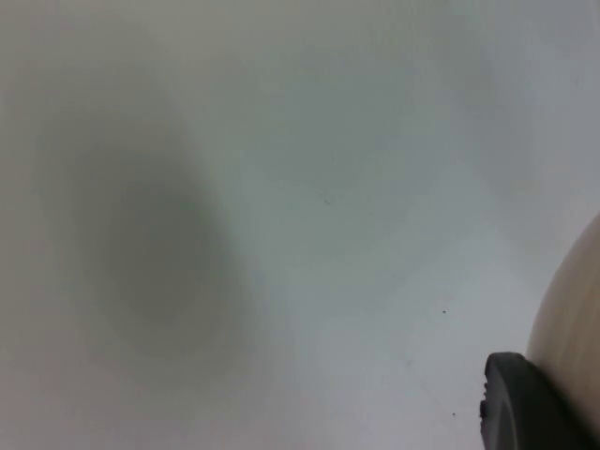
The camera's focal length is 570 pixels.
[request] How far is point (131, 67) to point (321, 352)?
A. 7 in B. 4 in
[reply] A
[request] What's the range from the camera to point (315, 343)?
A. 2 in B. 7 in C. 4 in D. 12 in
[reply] D
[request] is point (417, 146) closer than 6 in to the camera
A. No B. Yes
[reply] A
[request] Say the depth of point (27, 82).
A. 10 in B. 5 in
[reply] A
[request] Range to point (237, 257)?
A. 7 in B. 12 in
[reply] B
